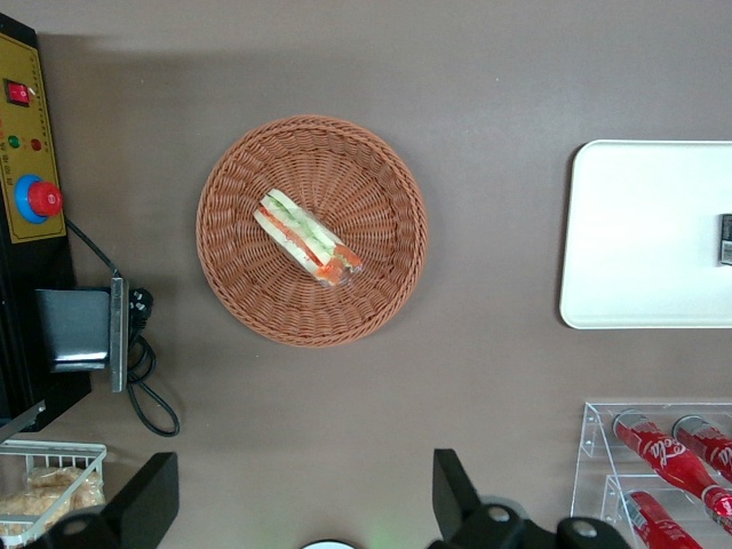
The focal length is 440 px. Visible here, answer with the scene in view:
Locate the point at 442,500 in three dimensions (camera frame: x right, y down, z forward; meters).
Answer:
(0.022, 0.066, 0.133)

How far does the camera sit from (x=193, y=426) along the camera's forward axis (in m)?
0.673

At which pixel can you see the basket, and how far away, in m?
[247, 286], 0.604 m

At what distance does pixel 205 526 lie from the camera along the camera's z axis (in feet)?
2.330

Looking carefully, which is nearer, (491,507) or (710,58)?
(491,507)

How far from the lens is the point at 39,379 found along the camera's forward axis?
1.777 feet

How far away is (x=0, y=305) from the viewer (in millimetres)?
480

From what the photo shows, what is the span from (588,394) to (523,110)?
1.415 ft

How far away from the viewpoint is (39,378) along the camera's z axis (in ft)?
1.777

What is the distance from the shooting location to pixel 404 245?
0.590 m

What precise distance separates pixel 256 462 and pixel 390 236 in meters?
0.409

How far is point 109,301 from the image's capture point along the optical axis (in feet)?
1.879

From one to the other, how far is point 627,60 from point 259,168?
1.654 feet

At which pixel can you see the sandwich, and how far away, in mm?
[307,238], 508 mm

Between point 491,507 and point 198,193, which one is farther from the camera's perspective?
point 198,193

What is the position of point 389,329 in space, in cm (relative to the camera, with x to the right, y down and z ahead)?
(3.0, 7.3, 64.9)

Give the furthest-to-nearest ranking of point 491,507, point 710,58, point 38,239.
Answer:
point 710,58, point 38,239, point 491,507

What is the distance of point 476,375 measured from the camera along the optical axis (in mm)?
667

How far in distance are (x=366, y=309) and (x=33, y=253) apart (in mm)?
416
